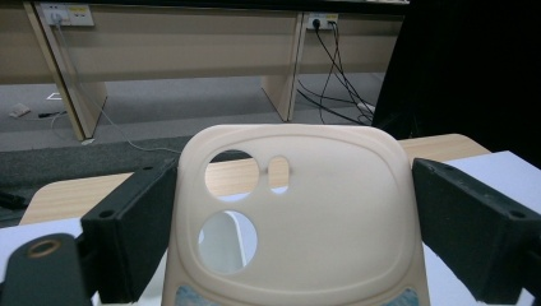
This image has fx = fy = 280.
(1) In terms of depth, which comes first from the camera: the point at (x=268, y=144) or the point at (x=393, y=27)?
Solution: The point at (x=268, y=144)
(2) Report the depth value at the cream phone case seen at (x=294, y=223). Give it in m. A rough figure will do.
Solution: 0.1m
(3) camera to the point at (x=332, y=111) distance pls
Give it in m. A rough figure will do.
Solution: 2.0m
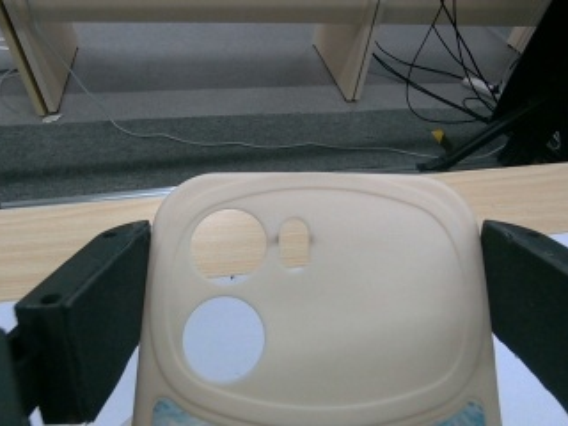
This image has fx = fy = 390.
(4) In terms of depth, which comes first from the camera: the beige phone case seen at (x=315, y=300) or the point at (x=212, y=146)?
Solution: The beige phone case seen at (x=315, y=300)
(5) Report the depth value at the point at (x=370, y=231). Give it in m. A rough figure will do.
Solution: 0.1m
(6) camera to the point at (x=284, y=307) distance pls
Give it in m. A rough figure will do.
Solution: 0.1m
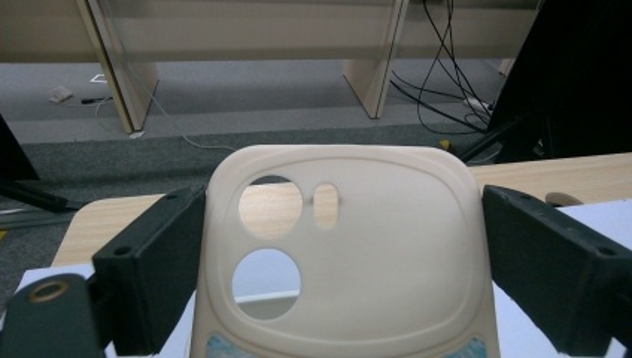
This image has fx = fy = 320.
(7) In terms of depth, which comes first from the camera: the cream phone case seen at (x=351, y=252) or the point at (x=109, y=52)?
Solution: The cream phone case seen at (x=351, y=252)
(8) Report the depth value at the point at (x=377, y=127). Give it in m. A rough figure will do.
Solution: 1.7m
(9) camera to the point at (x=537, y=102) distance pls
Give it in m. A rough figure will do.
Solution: 1.2m
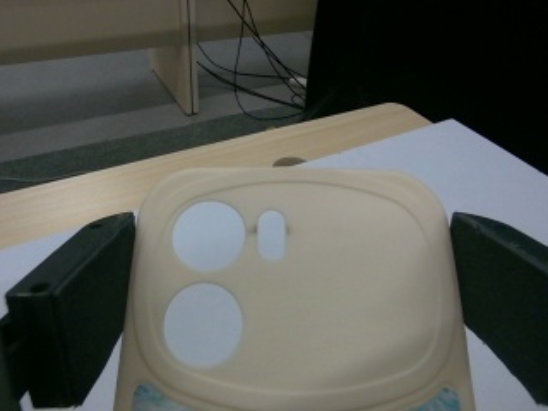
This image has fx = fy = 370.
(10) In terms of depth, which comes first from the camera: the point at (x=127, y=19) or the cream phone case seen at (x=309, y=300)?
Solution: The cream phone case seen at (x=309, y=300)
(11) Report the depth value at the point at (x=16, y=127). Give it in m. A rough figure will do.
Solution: 1.5m
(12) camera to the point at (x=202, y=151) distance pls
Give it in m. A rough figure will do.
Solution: 0.4m
